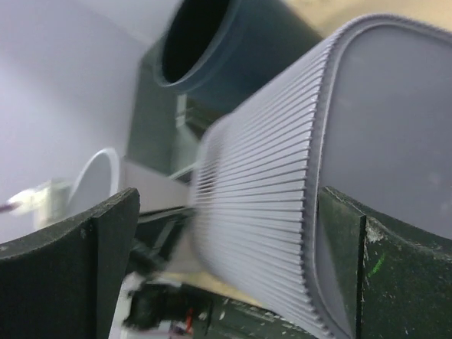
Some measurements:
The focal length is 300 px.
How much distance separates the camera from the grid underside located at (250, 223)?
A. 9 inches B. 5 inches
A
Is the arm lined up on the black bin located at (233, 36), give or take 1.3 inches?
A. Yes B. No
B
